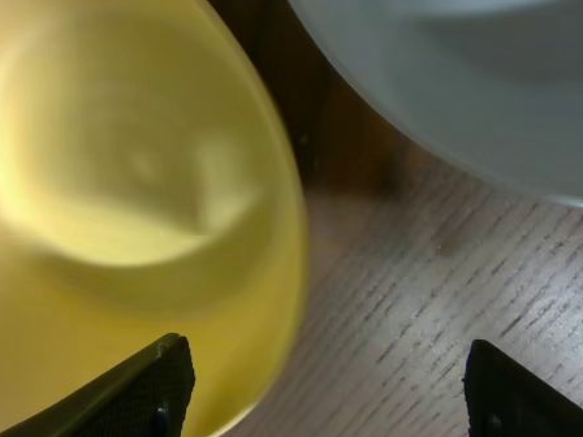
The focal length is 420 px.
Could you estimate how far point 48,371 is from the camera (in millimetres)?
119

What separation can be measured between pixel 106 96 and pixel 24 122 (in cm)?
2.7

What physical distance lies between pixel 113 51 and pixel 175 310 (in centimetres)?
7.6

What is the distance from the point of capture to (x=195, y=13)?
0.108m

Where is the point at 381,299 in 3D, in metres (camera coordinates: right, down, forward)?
(0.027, 0.024, 0.125)

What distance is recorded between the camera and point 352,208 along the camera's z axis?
118mm

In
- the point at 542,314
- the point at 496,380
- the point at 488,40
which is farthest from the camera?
the point at 542,314

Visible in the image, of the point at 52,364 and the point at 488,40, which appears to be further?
the point at 52,364

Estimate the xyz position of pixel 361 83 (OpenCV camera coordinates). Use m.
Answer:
(0.010, -0.020, 0.062)

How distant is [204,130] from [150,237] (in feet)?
0.128

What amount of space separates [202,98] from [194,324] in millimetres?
66

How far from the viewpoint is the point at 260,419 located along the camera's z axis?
0.495ft

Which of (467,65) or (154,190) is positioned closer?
(467,65)

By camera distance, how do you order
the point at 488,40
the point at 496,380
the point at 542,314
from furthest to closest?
the point at 542,314 > the point at 488,40 > the point at 496,380

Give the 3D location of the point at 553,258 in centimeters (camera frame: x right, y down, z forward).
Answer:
(7.2, 1.1, 11.0)

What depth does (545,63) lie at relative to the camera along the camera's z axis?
0.094 meters

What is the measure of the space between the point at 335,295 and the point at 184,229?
0.050 meters

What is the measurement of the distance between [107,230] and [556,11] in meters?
0.135

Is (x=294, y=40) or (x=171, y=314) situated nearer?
(x=294, y=40)

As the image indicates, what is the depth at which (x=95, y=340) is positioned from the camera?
0.128 meters

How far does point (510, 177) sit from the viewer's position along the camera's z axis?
0.202 ft

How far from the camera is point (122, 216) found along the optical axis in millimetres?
134

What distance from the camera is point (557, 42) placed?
0.093m
